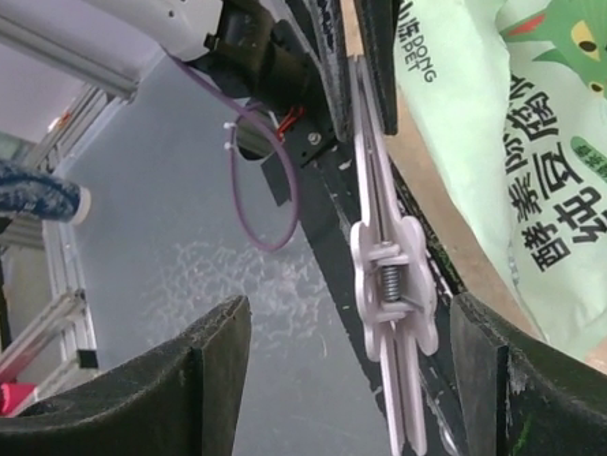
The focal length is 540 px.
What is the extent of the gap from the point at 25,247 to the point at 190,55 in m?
1.00

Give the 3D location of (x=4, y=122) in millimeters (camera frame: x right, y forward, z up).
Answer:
(-593, 1125, 210)

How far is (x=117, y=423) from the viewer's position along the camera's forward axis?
0.07 meters

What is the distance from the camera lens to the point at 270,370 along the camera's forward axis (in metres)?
0.56

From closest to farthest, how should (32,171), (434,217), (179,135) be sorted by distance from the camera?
(434,217) → (179,135) → (32,171)

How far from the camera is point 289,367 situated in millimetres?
548

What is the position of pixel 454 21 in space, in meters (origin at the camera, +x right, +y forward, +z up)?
(0.083, 0.289, 0.113)

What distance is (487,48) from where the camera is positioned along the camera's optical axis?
270 mm

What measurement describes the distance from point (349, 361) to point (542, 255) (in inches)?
10.78

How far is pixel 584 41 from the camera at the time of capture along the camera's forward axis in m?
0.30

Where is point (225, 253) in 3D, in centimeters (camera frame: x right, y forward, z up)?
(-9.2, 65.1, -3.0)

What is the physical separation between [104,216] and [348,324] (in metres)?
0.50

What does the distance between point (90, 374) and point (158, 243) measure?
21.0 cm

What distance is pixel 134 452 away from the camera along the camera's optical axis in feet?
0.24

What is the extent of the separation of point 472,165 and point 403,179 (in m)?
0.26

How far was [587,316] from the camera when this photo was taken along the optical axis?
0.26 m

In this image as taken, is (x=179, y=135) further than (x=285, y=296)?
Yes

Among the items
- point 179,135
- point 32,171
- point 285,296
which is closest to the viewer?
point 285,296

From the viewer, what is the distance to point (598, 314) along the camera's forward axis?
0.843ft

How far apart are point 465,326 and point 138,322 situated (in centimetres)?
67.4

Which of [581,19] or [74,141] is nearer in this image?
[581,19]

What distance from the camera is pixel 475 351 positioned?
0.378ft

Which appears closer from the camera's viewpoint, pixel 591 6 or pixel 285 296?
pixel 591 6
